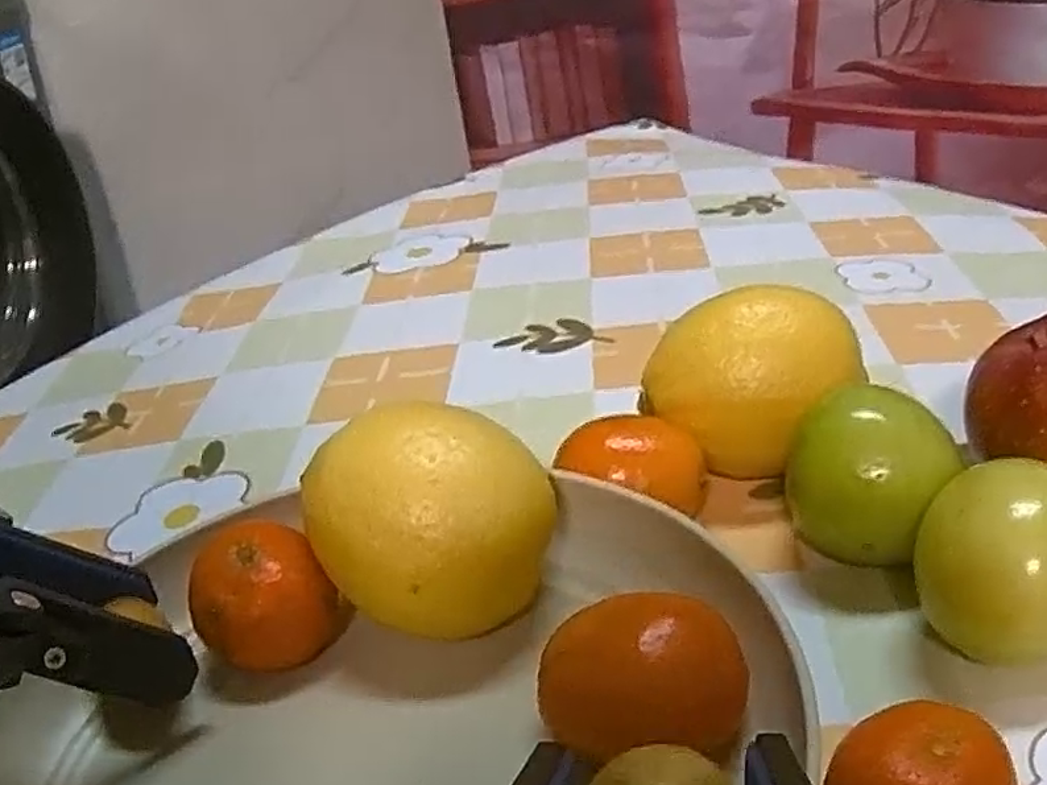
Leave the leftmost of the two items and take the other. Which one gets taken, the tangerine seen at <940, 755> or the lemon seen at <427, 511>? Answer in JSON. -> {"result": "the tangerine"}
If you cut out the tangerine seen at <940, 755> and the lemon and pasted them in a row reversing their left-to-right order, which would be leftmost, the tangerine seen at <940, 755> or the lemon? Answer in JSON. -> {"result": "the tangerine"}
If this photo were flipped upside down, would the lemon appear above the tangerine seen at <940, 755>? Answer in JSON. -> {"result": "no"}
